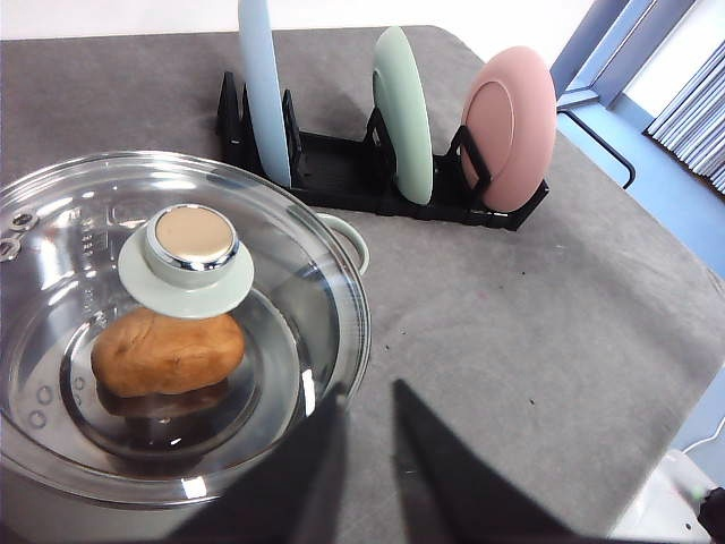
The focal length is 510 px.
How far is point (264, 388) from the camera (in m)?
0.41
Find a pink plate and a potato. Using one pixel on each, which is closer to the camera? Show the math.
Pink plate: at (510, 112), depth ≈ 58.1 cm
Potato: at (150, 351), depth ≈ 32.6 cm
Compare the depths: 32.6 < 58.1
Closer: potato
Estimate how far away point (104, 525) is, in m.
0.32
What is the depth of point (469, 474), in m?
0.09
